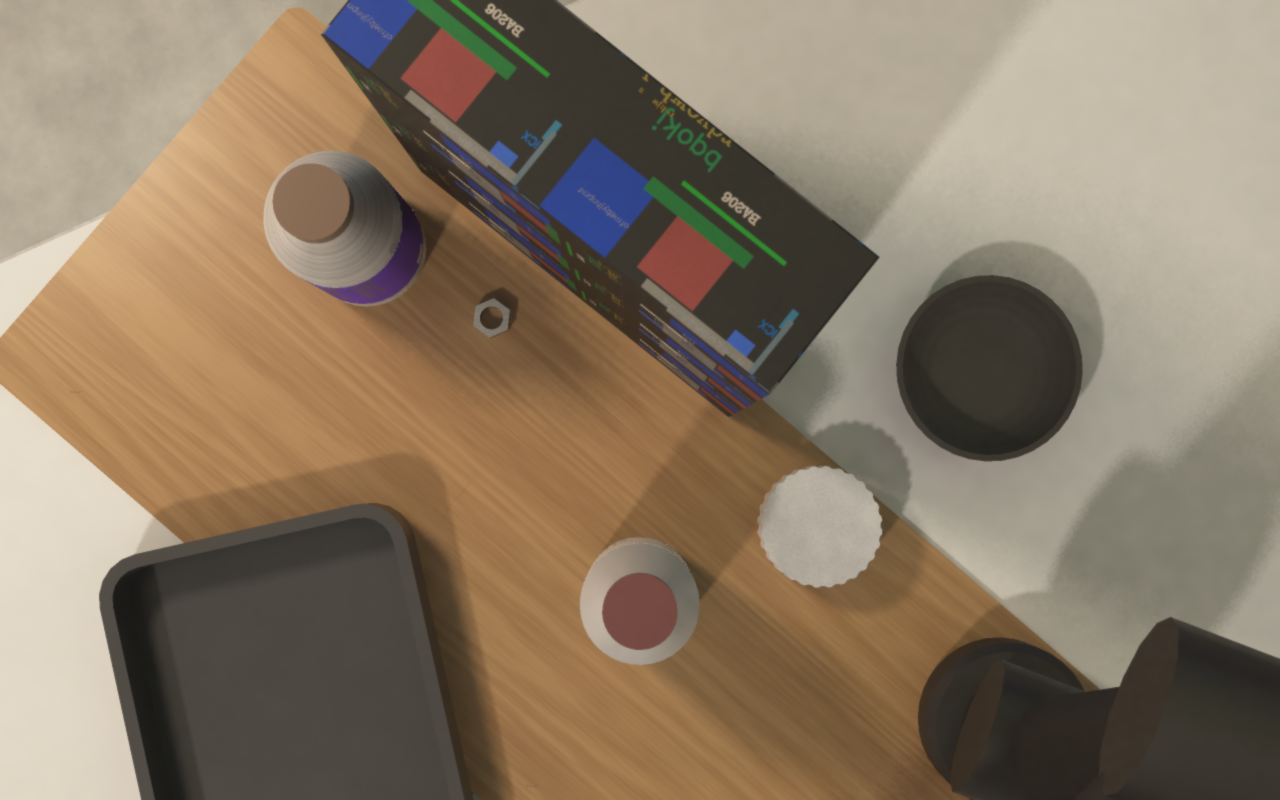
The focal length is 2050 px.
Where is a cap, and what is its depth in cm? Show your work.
Pixel: (819, 526)
Edges: (759, 527), (880, 527)
Size in the image = 880 − 759 = 121 px
Physical size ≈ 5.5 cm
Distance from the camera = focal length × physical size ÷ size in the image = 2050 × 5.5 ÷ 121 = 93.2 cm
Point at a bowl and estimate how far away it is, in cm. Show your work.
Pixel: (989, 368)
Edges: (906, 326), (1072, 410)
Size in the image = √((1072 − 906)² + (410 − 326)²) = 186 px
Physical size ≈ 8.5 cm
Distance from the camera = focal length × physical size ÷ size in the image = 2050 × 8.5 ÷ 186 = 93.7 cm
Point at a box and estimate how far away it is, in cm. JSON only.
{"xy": [607, 183], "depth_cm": 65.5}
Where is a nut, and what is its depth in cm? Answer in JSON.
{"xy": [486, 306], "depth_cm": 95.3}
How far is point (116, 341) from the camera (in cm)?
96.1
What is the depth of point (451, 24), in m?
0.66
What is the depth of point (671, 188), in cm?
65.5
